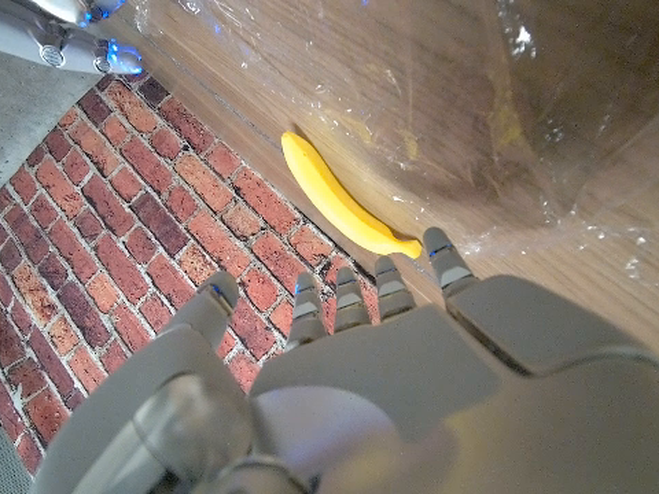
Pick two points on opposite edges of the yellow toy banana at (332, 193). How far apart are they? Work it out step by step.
Actual size ≈ 15.4 cm
Edge pixels: (283, 149), (399, 253)
Apparent size = √((399 - 283)² + (253 - 149)²) = 156 px
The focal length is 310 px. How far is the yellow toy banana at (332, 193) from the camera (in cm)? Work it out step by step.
Depth = focal length × actual size / apparent size = 310 × 15.4 / 156 = 30.6 cm
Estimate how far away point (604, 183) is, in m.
0.113
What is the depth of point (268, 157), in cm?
50.8
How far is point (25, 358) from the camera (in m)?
0.746
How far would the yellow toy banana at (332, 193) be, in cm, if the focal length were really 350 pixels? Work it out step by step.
Depth = focal length × actual size / apparent size = 350 × 15.4 / 156 = 34.6 cm
